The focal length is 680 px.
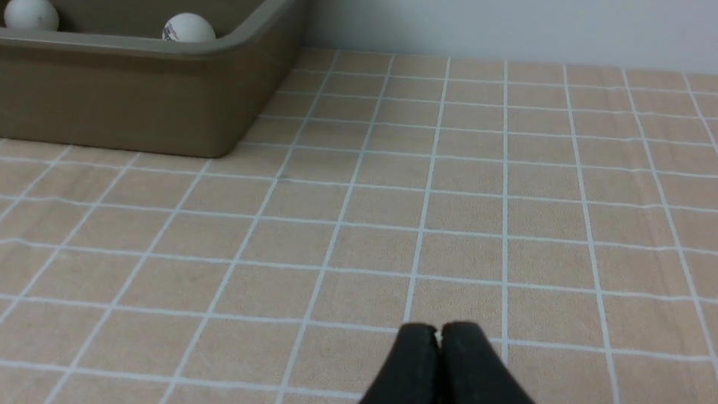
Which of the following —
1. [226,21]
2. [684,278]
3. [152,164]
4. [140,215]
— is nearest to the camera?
[684,278]

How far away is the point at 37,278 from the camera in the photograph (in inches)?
14.52

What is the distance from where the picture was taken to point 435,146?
0.464 m

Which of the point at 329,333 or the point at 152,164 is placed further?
the point at 152,164

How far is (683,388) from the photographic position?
292 mm

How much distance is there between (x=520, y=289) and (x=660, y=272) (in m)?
0.077

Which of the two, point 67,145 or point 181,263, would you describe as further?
point 67,145

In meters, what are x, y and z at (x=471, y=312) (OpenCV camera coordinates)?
(0.056, 0.055, 0.335)

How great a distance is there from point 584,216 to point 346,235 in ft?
0.462

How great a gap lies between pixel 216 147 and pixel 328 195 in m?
0.083

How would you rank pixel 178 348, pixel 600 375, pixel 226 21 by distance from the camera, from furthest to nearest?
1. pixel 226 21
2. pixel 178 348
3. pixel 600 375

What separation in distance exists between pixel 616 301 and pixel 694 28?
0.300 m

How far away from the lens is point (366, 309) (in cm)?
34.0

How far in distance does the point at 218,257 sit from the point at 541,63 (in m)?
0.335

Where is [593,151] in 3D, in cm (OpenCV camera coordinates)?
(16.0, -3.5, 45.2)

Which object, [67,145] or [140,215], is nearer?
[140,215]

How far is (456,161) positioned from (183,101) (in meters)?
0.174

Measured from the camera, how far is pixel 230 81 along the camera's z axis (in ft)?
1.352

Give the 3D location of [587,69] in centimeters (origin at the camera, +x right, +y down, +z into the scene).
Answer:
(19.1, -11.1, 55.6)

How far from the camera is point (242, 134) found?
46.9 cm

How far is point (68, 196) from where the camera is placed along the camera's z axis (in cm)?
42.9

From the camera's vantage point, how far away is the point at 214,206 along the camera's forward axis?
0.416 m

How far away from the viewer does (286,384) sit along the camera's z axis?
30.5 cm
